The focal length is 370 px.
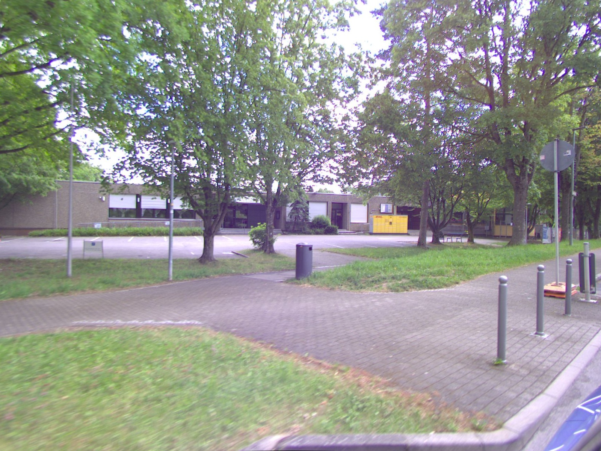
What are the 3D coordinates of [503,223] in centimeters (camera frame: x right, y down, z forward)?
(2511, -30, 4684)

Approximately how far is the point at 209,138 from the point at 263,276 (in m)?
4.37

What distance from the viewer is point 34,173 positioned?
2860cm

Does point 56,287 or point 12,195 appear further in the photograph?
point 12,195

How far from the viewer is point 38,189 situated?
87.8ft

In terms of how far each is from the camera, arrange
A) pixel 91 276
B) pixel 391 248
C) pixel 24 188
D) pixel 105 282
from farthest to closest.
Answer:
pixel 24 188
pixel 391 248
pixel 91 276
pixel 105 282

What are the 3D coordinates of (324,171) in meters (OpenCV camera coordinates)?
(1.30, -2.80, 20.01)

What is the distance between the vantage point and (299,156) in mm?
18213

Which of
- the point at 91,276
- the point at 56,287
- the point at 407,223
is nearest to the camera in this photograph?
the point at 56,287

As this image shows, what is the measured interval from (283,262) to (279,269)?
1.75m

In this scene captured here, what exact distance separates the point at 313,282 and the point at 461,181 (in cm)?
2246

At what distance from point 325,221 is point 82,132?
25545 millimetres

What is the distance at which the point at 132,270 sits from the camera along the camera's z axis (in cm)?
1267

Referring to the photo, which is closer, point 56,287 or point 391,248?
point 56,287

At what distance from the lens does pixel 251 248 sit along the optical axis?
2162 cm

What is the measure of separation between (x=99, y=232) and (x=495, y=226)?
44.2 metres

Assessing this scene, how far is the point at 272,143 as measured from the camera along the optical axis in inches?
537

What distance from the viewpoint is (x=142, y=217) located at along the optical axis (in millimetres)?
33354

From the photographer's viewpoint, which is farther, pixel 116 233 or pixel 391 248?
pixel 116 233

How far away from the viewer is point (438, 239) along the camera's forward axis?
31.2 m

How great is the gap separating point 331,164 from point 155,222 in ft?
65.8

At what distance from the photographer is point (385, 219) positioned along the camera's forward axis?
4005 centimetres

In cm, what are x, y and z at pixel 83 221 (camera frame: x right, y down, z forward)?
(-1854, -32, 3143)
